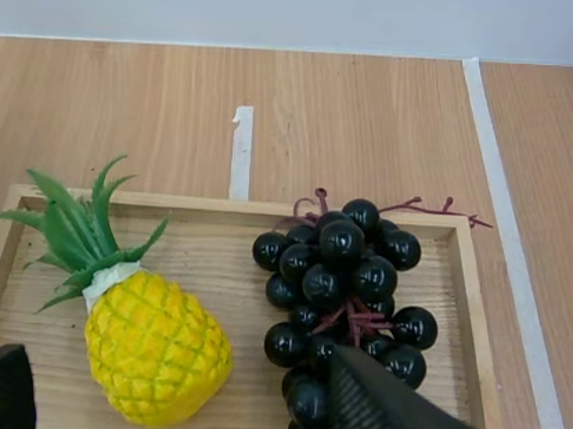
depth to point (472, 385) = 26.9 cm
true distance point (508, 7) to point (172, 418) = 33.0 cm
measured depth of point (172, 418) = 22.2 cm
